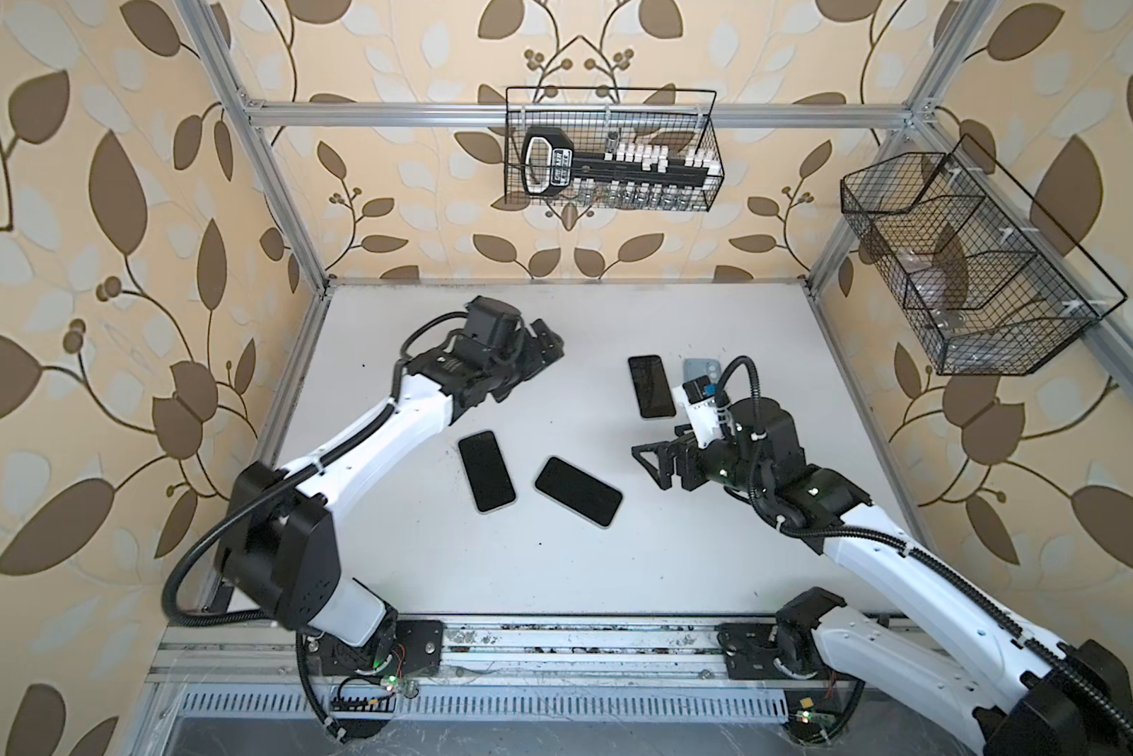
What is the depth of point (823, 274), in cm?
120.7
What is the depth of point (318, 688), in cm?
73.0
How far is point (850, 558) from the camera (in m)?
0.53
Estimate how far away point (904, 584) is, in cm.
48.4
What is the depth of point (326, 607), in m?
0.48
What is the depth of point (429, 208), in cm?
110.5
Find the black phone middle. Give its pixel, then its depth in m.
(563, 480), 0.923 m
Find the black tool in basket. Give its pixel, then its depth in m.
(551, 166), 0.853 m
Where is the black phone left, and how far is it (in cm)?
(491, 478), 91.7 cm
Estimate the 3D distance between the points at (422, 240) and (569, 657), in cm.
85.7
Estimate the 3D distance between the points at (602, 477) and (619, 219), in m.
0.55
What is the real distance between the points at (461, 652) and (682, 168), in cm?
81.3
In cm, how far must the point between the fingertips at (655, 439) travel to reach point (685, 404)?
11.0
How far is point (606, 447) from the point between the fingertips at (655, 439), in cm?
14.4
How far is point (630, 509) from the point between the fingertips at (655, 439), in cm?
16.4
